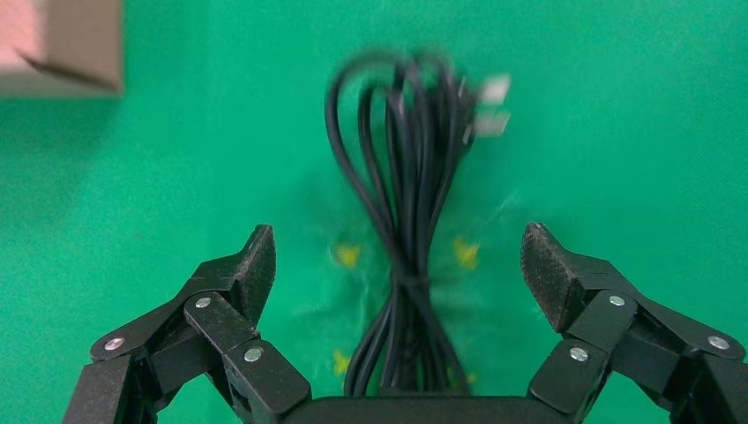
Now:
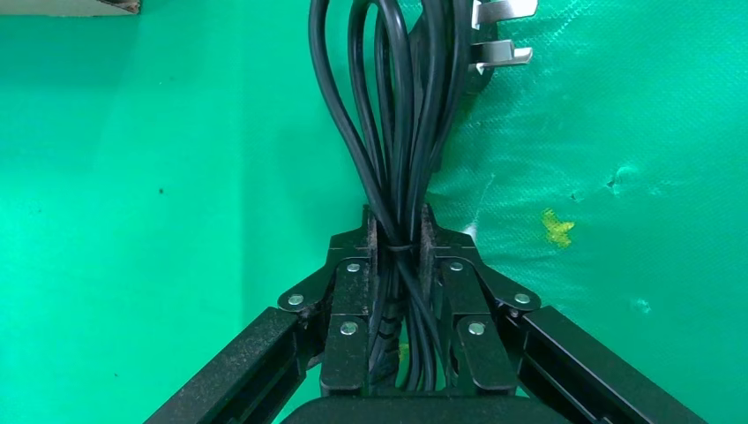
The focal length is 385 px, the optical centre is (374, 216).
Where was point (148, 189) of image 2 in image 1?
[119, 236]
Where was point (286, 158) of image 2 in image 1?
[238, 204]
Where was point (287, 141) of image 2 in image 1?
[239, 191]
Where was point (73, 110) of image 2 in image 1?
[55, 172]
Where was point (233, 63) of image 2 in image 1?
[194, 131]
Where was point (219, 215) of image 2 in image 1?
[181, 255]
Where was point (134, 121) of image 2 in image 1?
[109, 179]
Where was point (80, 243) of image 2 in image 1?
[51, 289]
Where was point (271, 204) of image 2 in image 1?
[225, 243]
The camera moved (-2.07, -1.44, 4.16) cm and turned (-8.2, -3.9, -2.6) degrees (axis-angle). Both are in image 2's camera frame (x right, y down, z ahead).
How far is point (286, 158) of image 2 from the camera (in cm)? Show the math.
Match in image 1: (238, 204)
Lens distortion: small
Without the rotation = (238, 204) rotated by (8.2, 3.9, 2.6) degrees = (267, 143)
Parallax in x = 267 - 286 = -19 px
Pixels from centre = 267 - 374 = -107 px
Depth = (focal length * move right - pixels from centre * move ahead) / parallax = (385 * (-2.07) - (-107) * 4.16) / (-19) = (-796.95 - (-445.12)) / (-19) = -351.83 / (-19) = 18.5 cm
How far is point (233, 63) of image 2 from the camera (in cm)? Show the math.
Match in image 1: (194, 131)
Lens distortion: small
Without the rotation = (194, 131) rotated by (8.2, 3.9, 2.6) degrees = (223, 67)
Parallax in x = 223 - 233 = -10 px
Pixels from centre = 223 - 374 = -151 px
Depth = (focal length * move right - pixels from centre * move ahead) / parallax = (385 * (-2.07) - (-151) * 4.16) / (-10) = (-796.95 - (-628.16)) / (-10) = -168.79 / (-10) = 16.9 cm
